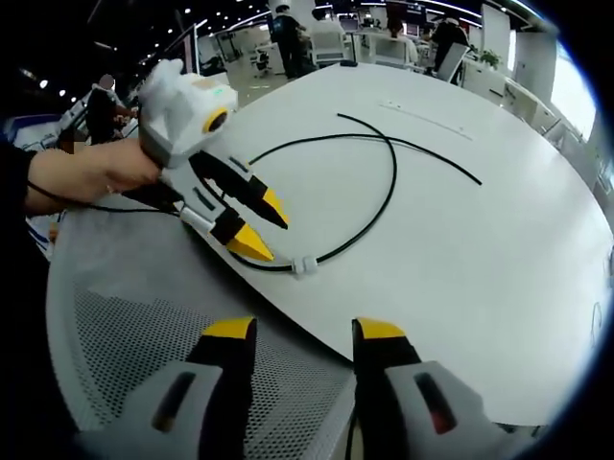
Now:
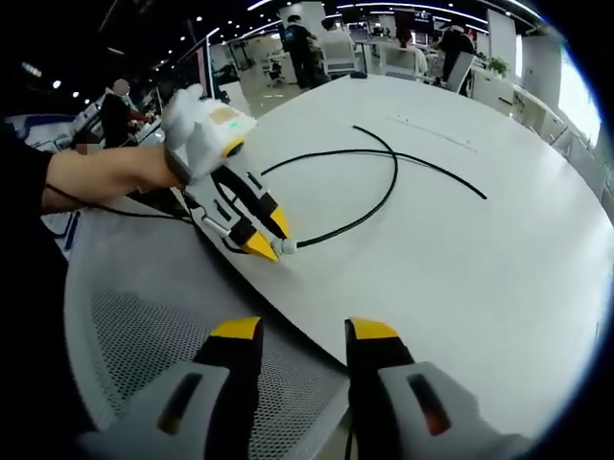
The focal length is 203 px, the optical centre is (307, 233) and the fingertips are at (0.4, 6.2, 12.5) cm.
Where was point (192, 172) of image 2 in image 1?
[171, 146]
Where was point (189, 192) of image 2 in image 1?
[165, 176]
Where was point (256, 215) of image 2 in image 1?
[244, 203]
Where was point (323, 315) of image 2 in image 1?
[325, 311]
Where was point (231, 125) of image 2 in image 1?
[216, 91]
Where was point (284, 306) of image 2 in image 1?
[282, 302]
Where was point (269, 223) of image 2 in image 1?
[260, 212]
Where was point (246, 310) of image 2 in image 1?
[241, 308]
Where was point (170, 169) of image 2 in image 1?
[146, 153]
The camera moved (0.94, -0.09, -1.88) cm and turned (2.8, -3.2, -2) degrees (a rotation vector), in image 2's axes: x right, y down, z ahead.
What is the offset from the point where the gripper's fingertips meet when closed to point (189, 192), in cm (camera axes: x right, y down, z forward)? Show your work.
Same point in image 1: (165, 176)
Lens distortion: too large to triangulate
Depth by eye: about 16.9 cm
Right of the camera: about -11.3 cm
Down from the camera: about -4.0 cm
From the fingertips = (right, down, depth) - fingertips = (-11.3, -4.0, 16.9) - (0.4, 6.2, 12.5) = (-11.7, -10.2, 4.4) cm
Would the fingertips close on that exact spot? no
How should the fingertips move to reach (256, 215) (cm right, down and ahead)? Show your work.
Same point in image 1: (244, 203)
Lens distortion: small
With the camera's turn undone = (244, 203) rotated by (-2.8, 3.2, 2) degrees = (257, 212)
Shift in y = 212 - 215 = -3 px, too small to triangulate
Depth by eye: about 23.8 cm
Right of the camera: about -6.1 cm
Down from the camera: about -2.2 cm
From the fingertips = (right, down, depth) - fingertips = (-6.1, -2.2, 23.8) - (0.4, 6.2, 12.5) = (-6.5, -8.4, 11.3) cm
Would the fingertips close on that exact spot? no
